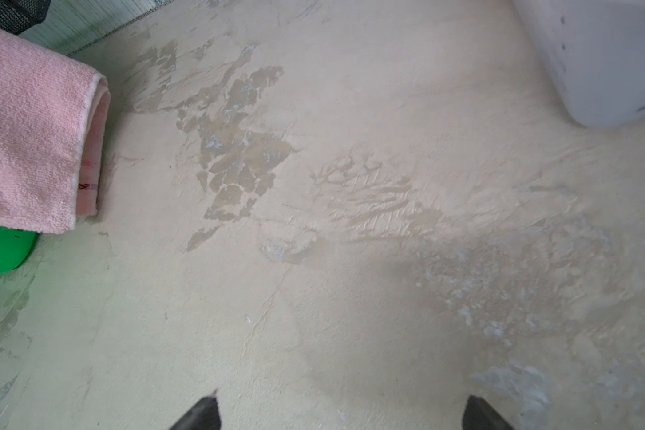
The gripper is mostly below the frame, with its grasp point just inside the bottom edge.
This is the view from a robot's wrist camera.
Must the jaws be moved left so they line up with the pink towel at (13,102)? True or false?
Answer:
True
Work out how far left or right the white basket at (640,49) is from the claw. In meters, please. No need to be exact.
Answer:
Right 0.10 m
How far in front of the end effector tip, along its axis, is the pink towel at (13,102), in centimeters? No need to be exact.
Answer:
25 cm
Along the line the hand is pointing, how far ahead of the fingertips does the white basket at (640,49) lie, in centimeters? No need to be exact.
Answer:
5 cm
